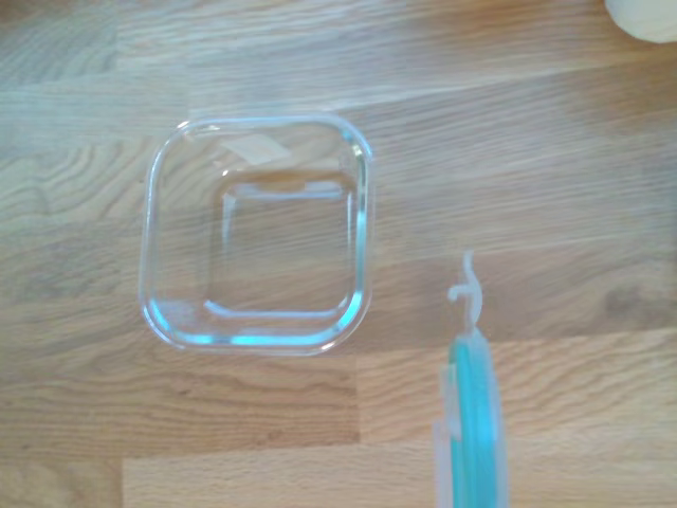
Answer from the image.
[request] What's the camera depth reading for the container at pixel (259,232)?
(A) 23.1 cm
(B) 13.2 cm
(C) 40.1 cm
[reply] (C)
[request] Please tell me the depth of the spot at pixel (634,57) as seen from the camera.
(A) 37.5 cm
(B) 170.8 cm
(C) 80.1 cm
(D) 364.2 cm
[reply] (A)
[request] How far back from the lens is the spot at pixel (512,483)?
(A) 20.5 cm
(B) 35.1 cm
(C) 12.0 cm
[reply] (B)
